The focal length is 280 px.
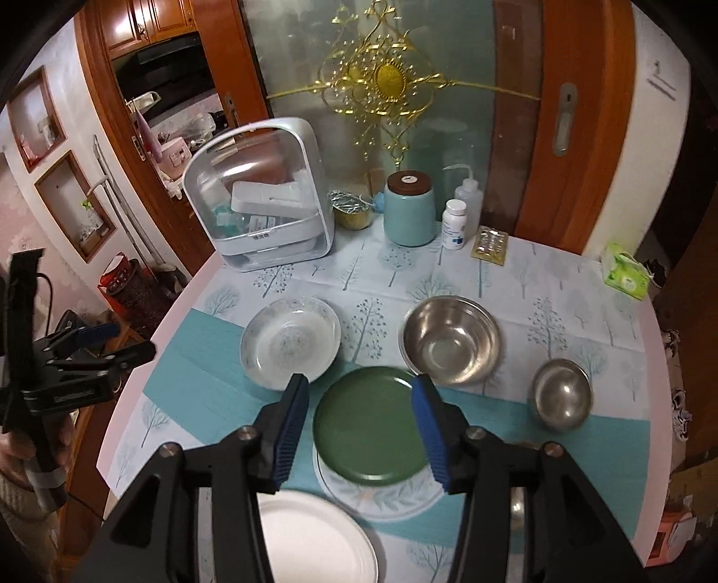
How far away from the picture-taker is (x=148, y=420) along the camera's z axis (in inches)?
15.30

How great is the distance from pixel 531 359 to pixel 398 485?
0.924 feet

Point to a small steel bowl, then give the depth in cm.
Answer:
(560,395), 30.6 cm

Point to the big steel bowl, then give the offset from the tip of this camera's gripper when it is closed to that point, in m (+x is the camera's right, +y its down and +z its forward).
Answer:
(451, 340), offset (0.144, 0.014, 0.291)

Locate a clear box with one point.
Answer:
[265,206]

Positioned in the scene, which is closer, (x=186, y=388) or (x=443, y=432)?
(x=443, y=432)

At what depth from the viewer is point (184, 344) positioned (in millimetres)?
488

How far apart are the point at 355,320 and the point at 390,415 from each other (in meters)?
0.174

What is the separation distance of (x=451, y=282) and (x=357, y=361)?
0.746ft

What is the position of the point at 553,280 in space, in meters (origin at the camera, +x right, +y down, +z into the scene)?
(0.396, -0.059, 0.460)

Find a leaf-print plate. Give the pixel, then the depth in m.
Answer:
(382, 504), 0.292 m

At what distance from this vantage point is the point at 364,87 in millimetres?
425

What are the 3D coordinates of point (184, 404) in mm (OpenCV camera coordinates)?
(-323, 176, 406)

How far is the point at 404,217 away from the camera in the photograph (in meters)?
0.502

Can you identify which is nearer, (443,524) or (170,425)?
(443,524)

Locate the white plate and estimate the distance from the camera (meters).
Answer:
(313, 538), 0.268 meters

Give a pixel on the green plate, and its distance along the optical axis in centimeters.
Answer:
(369, 424), 36.0 centimeters

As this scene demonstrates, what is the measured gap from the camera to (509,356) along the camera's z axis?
15.29 inches

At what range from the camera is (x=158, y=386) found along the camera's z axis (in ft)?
1.423

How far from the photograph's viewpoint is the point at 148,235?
1164mm

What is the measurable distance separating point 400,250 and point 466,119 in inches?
12.53

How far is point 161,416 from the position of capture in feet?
1.293
